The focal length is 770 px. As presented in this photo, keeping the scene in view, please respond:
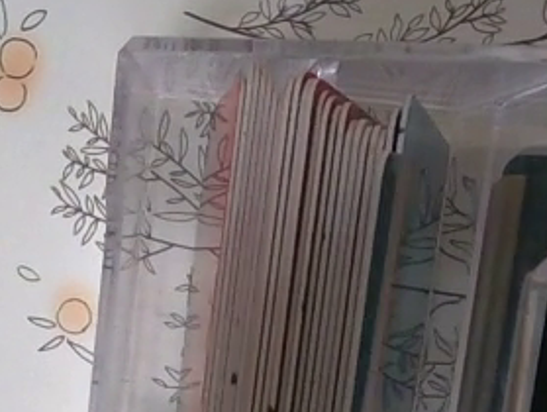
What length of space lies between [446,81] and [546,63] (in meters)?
0.018

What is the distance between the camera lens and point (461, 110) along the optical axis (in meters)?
0.146

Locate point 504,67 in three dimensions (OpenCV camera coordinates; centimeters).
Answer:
(4.2, -2.5, 14.4)

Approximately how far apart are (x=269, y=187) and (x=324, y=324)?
1.5 centimetres

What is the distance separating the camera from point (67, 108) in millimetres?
170

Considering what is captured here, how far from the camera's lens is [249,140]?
3.13 inches

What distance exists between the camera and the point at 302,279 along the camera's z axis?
0.077m

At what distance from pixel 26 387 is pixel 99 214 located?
4.4cm

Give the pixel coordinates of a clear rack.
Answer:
(142, 307)

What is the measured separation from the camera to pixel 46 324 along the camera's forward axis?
0.560ft

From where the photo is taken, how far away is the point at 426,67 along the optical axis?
0.487 ft

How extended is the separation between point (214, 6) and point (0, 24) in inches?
1.99

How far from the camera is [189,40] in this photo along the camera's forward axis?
0.164 m

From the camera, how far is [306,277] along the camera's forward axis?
0.253ft

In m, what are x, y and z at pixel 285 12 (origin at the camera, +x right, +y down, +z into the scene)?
(0.002, -0.038, 0.159)
